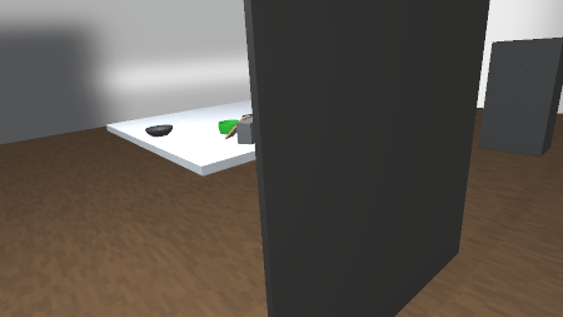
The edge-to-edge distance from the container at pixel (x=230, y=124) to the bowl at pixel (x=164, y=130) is 0.177 m.
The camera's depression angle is 18°.
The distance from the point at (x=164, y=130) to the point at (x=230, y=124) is 0.247 m.
